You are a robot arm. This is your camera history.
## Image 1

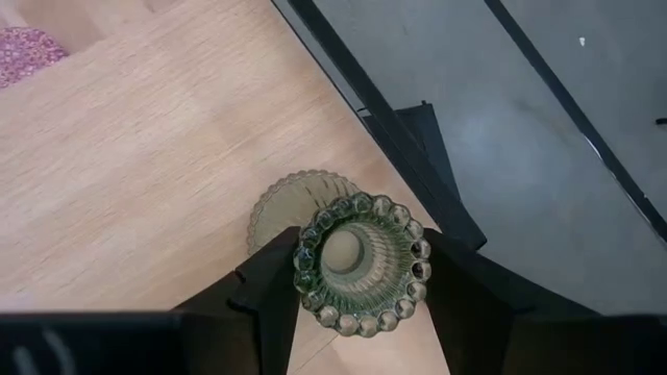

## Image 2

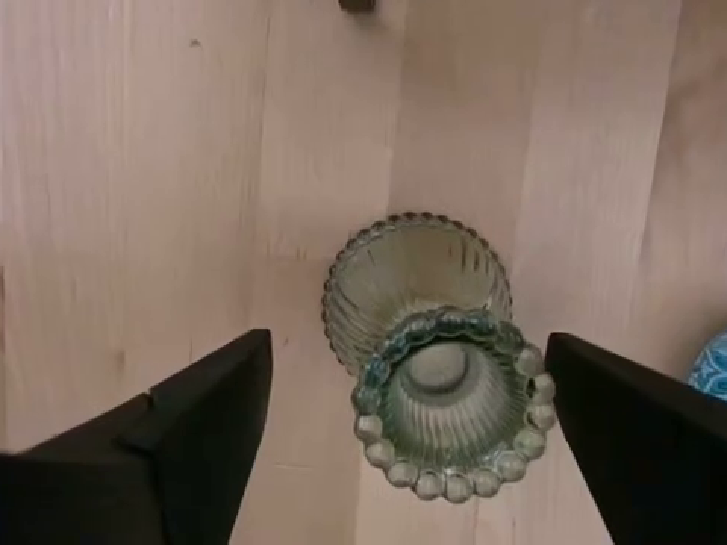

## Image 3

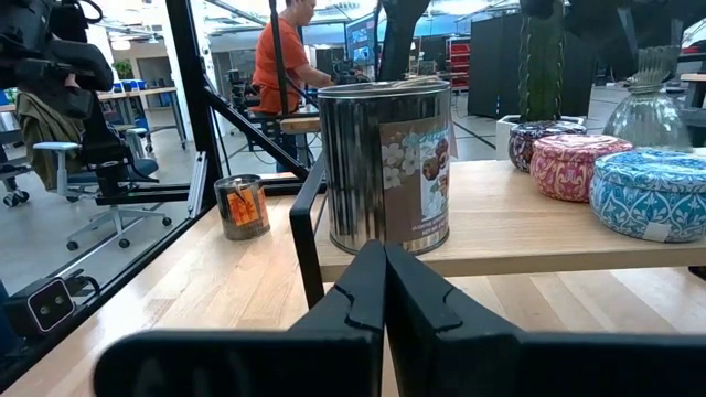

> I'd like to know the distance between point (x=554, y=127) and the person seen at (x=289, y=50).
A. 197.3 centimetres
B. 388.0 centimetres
A. 197.3 centimetres
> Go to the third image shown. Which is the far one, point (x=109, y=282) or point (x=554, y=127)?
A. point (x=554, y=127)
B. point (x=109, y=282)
B. point (x=109, y=282)
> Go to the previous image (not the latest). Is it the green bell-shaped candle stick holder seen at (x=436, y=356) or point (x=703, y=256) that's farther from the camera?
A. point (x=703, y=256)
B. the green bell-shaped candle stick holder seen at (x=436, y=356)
A. point (x=703, y=256)
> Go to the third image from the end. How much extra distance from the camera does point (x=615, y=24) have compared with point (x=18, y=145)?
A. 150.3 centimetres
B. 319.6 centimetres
A. 150.3 centimetres
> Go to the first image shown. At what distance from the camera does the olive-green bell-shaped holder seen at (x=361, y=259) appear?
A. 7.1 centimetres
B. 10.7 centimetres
B. 10.7 centimetres
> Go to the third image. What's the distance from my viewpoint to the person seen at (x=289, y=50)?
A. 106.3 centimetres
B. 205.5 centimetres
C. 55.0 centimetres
B. 205.5 centimetres
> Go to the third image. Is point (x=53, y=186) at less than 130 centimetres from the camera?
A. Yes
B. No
B. No
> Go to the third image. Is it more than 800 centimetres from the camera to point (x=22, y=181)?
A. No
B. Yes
A. No
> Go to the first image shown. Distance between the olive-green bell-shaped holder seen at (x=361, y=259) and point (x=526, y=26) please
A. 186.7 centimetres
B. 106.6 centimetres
A. 186.7 centimetres
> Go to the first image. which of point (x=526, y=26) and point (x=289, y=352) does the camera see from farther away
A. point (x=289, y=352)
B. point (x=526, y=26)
B. point (x=526, y=26)
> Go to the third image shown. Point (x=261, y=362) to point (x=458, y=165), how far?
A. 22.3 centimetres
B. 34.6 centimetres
B. 34.6 centimetres
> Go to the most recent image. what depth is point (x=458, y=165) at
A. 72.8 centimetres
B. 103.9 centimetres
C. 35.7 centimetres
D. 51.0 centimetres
C. 35.7 centimetres
